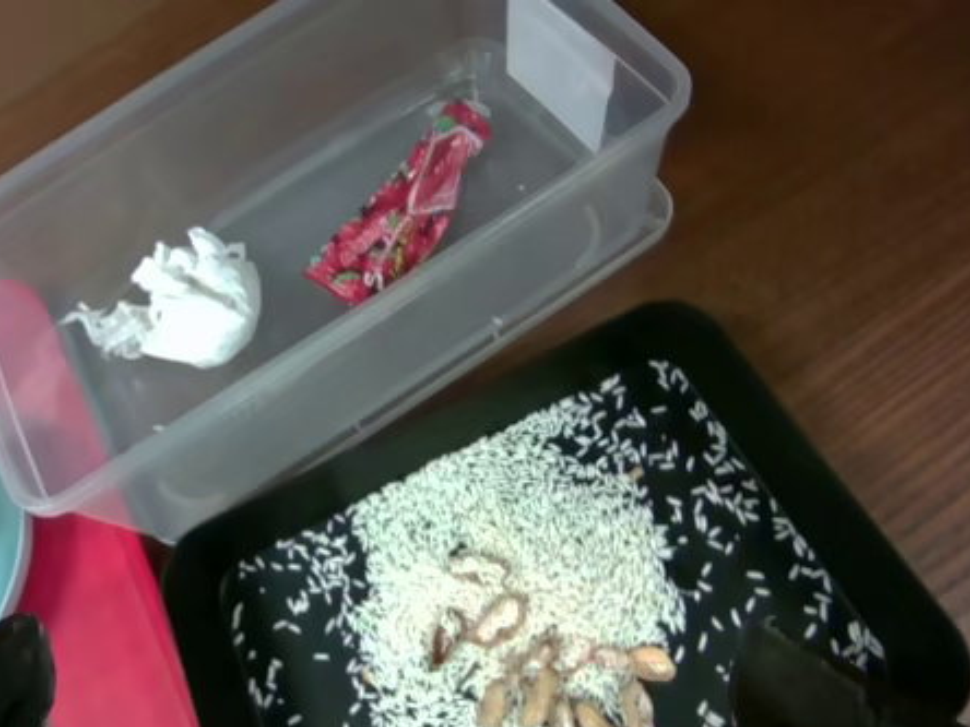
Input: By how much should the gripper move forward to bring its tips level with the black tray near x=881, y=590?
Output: ~5.5 in
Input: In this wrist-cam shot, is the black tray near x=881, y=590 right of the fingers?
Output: Yes
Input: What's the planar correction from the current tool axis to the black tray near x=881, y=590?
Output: 7.3 in right, 4.3 in down
